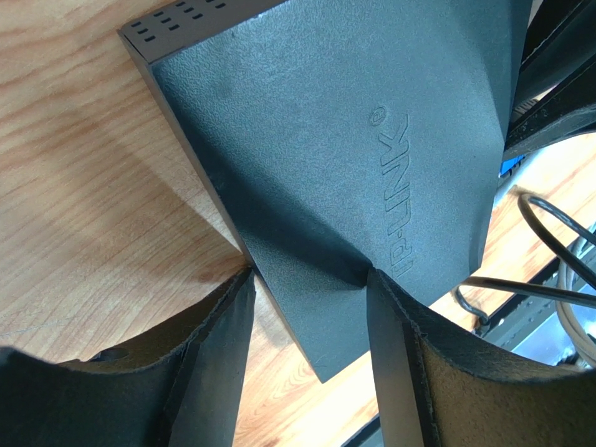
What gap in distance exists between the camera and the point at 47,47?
0.08m

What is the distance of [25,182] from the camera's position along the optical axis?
3.65 inches

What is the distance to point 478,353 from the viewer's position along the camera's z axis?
7.3 cm

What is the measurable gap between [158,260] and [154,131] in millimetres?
43

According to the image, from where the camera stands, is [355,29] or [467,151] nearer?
[355,29]

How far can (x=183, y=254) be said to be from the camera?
0.423 feet

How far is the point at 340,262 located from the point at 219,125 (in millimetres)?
68

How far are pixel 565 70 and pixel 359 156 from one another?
0.08m

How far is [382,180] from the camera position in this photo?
0.387 ft

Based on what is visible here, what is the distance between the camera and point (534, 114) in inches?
5.31

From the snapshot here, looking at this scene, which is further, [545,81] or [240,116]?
[545,81]

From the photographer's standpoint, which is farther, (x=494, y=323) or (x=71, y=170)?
(x=494, y=323)

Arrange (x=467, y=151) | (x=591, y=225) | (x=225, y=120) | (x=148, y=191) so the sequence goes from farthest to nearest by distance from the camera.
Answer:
(x=591, y=225) → (x=467, y=151) → (x=148, y=191) → (x=225, y=120)

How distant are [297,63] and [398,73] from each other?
0.03 meters

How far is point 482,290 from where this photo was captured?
306mm

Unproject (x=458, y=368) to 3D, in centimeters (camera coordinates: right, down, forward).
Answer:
(2.4, 2.2, 5.9)

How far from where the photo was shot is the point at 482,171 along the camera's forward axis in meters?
0.15

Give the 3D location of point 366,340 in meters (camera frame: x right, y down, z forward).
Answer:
(0.031, 0.053, 0.182)

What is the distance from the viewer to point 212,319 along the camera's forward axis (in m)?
0.10

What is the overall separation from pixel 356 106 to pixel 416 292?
0.356 ft

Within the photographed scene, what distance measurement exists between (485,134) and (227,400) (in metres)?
0.12

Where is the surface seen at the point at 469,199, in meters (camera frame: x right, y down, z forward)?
(0.066, -0.009, 0.154)

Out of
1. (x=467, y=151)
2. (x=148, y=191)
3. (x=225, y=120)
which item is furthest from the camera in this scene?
(x=467, y=151)
